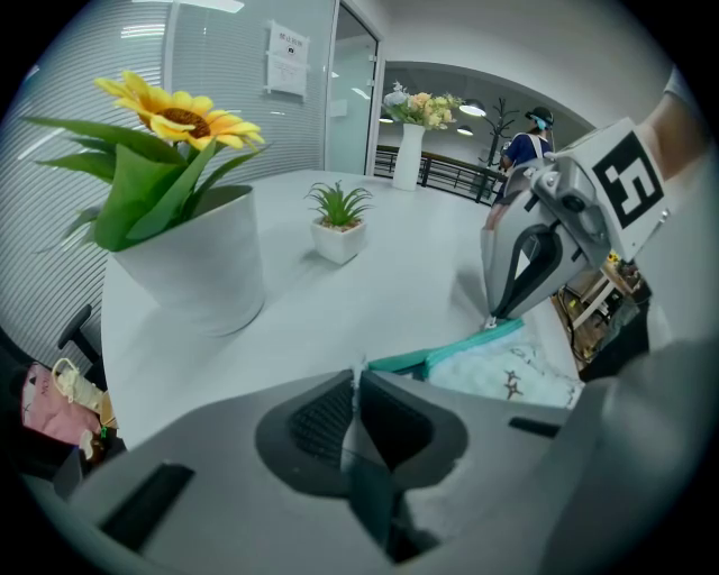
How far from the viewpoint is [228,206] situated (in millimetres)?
70

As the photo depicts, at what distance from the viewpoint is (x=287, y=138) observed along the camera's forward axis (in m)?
0.830

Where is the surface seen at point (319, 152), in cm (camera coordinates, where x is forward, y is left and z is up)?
(113.2, 30.3, 107.9)

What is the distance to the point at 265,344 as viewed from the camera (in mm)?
120

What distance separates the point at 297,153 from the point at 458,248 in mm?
1252

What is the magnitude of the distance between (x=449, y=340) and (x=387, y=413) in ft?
0.295

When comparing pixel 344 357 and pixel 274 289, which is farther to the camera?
pixel 274 289

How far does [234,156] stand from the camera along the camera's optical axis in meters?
0.618

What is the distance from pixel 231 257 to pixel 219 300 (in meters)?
0.031

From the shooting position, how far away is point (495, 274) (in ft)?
0.410

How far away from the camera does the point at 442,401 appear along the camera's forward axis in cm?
6.1

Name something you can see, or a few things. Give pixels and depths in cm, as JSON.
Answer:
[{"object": "pouch", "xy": [500, 372], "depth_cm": 10.1}]

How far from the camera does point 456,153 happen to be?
2.001 metres

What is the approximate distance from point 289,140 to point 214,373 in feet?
4.279

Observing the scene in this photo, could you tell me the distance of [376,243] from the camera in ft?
0.802

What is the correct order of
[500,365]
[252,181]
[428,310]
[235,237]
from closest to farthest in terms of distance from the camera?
[235,237] < [500,365] < [428,310] < [252,181]

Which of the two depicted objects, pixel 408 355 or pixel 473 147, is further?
pixel 473 147

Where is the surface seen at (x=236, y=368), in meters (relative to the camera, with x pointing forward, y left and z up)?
(0.102, 0.089, -0.061)
